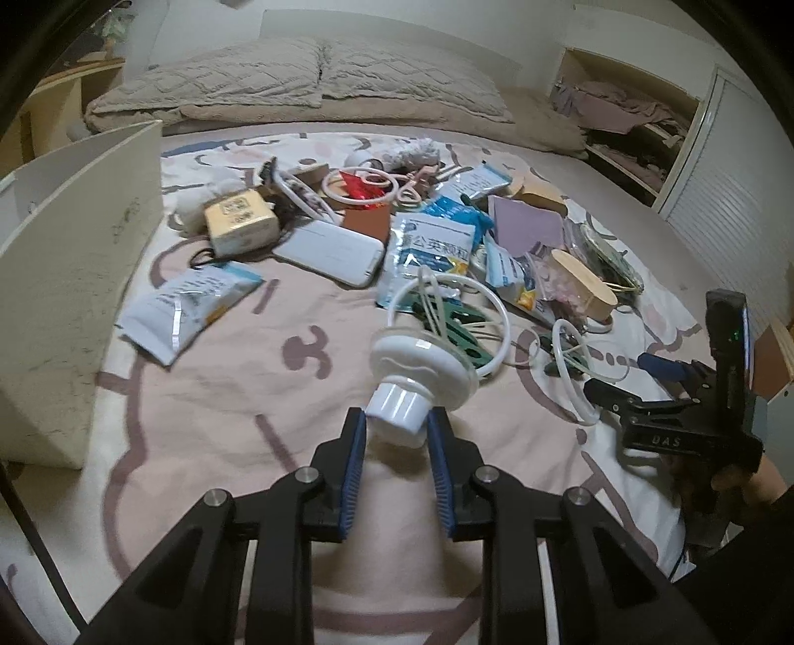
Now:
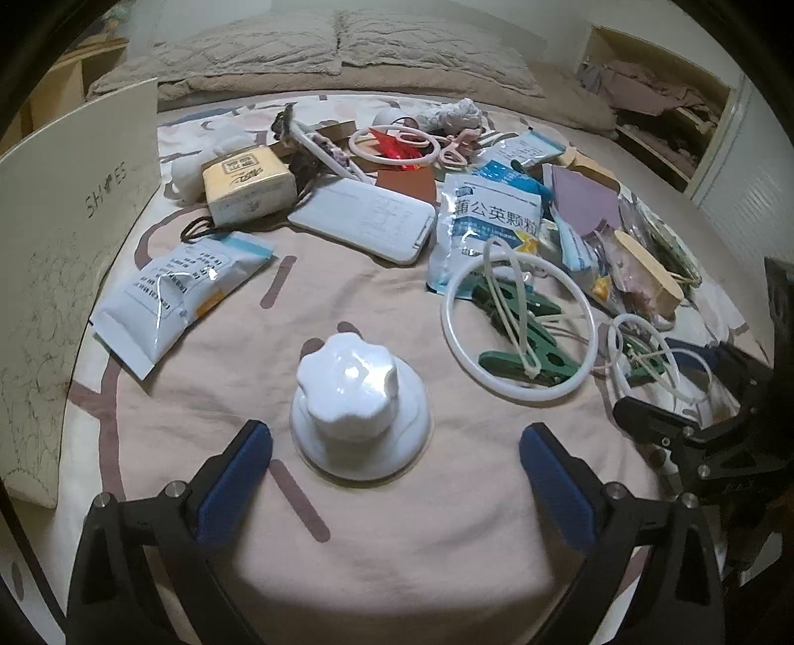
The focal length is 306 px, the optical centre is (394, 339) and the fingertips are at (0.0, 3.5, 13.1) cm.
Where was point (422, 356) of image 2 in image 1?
[368, 351]
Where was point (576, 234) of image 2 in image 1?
[507, 256]
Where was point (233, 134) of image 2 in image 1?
[227, 176]
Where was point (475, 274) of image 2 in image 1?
[413, 293]
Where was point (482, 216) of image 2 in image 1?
[422, 247]
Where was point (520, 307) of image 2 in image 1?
[439, 315]
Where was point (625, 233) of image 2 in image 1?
[564, 252]
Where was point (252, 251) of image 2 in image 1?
[246, 277]
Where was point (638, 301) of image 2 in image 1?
[567, 308]
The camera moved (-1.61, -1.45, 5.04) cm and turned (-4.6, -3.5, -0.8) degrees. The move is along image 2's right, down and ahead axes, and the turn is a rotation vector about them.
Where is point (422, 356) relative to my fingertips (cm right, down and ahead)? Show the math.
Same point in image 1: (368, 351)
Lens distortion: small
Corrected for the turn = (368, 351) rotated by (4.6, 3.5, 0.8) degrees = (387, 326)
Parallax in x = 387 - 422 = -35 px
Pixels from centre = 387 - 394 = -7 px
Depth = (focal length * move right - pixels from centre * move ahead) / parallax = (306 * (-1.61) - (-7) * 5.04) / (-35) = (-492.66 - (-35.28)) / (-35) = -457.38 / (-35) = 13.1 cm
Right of the camera = (x - centre x) * depth / focal length = (422 - 394) * 13.1 / 306 = 1.2 cm
Down from the camera = (y - centre y) * depth / focal length = (356 - 339) * 13.1 / 306 = 0.7 cm
Offset = (right, down, depth) - fingertips = (1.2, 0.7, 13.1) - (0.0, 3.5, 13.1) = (1.2, -2.8, 0.0) cm
Would closing now pinch that exact spot? no
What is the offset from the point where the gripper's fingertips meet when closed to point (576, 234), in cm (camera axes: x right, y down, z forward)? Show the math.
Same point in image 1: (507, 256)
Lens distortion: too large to triangulate
Depth: about 17.1 cm
Right of the camera: about 12.3 cm
Down from the camera: about -7.1 cm
Offset = (right, down, depth) - fingertips = (12.3, -7.1, 17.1) - (0.0, 3.5, 13.1) = (12.3, -10.6, 4.0) cm
Would closing now pinch that exact spot? no
